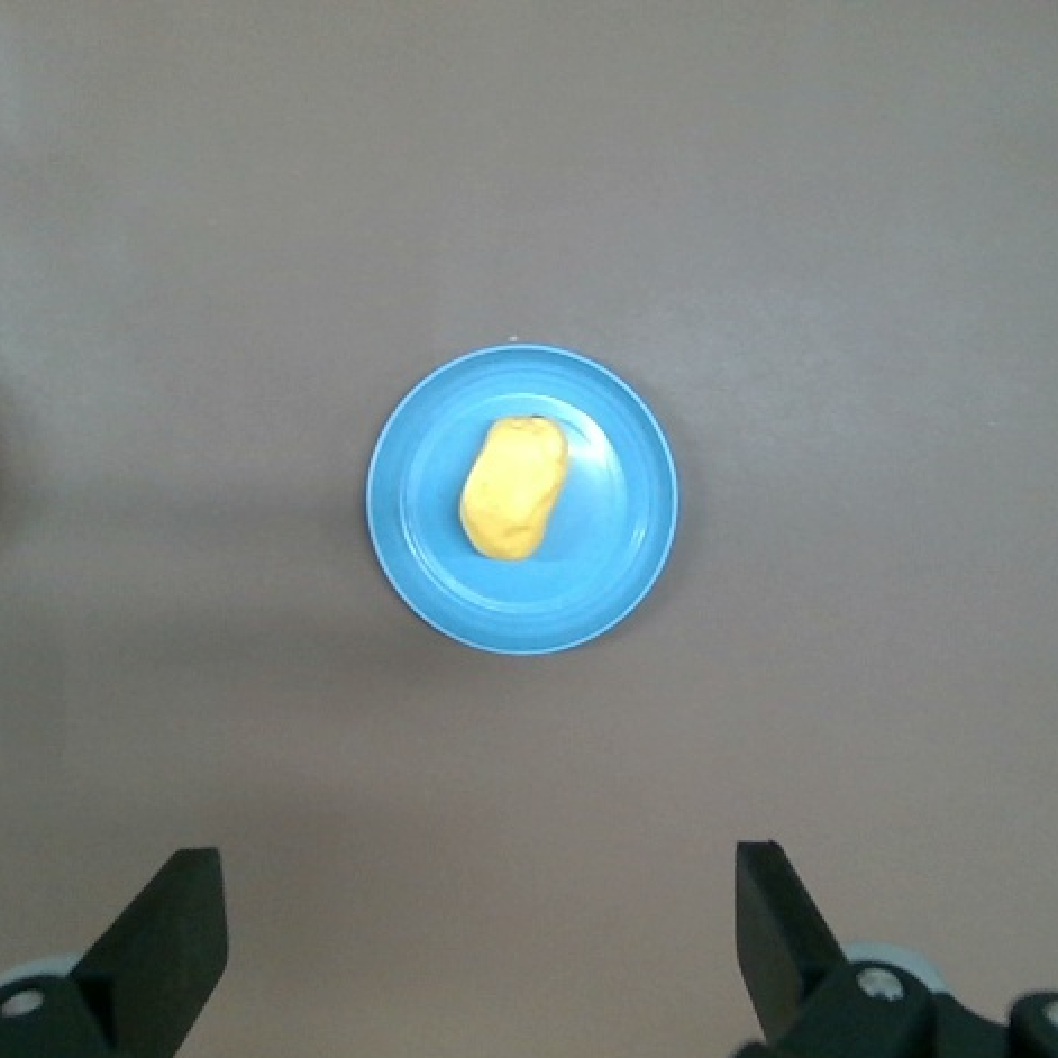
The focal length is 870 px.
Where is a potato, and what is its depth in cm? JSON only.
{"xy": [520, 470], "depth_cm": 52.3}
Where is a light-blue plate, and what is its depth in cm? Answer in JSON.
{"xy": [600, 560], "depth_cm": 57.0}
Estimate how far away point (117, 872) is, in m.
0.62
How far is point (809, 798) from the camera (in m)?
0.59
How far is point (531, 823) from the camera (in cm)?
60.1
